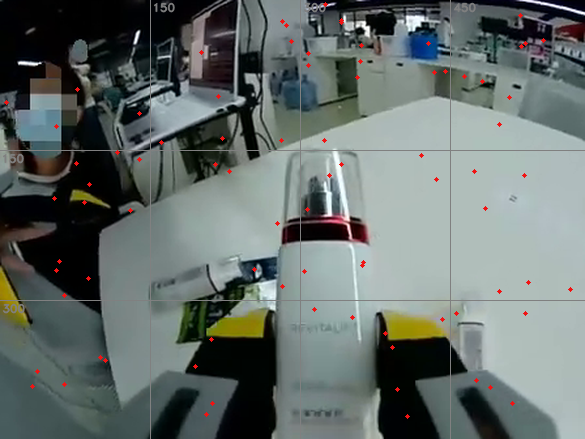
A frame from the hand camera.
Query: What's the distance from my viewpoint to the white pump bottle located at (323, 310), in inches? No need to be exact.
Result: 4 inches
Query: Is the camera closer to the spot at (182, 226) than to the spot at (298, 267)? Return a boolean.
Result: false
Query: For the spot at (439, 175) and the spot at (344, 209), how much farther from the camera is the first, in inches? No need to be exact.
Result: 13 inches
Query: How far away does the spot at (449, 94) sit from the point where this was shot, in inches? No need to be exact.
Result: 93 inches
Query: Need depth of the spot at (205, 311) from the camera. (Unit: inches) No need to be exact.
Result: 11 inches
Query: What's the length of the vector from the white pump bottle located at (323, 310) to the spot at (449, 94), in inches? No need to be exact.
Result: 122 inches
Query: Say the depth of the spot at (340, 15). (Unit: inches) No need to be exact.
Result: 171 inches
